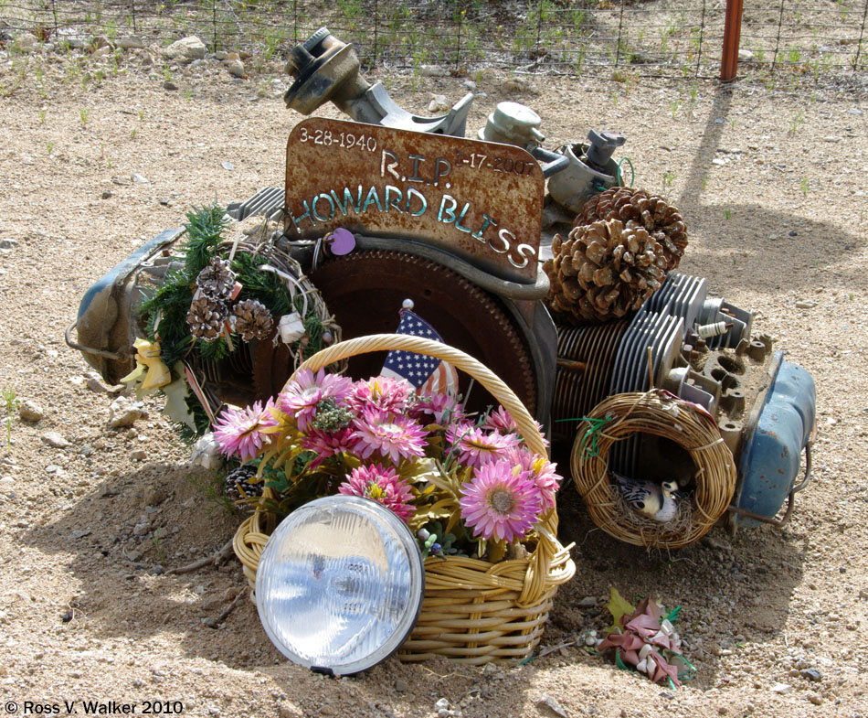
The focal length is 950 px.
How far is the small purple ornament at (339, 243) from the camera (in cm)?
308.4
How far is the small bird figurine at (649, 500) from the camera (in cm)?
297.3
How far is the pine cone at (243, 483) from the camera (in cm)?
289.6
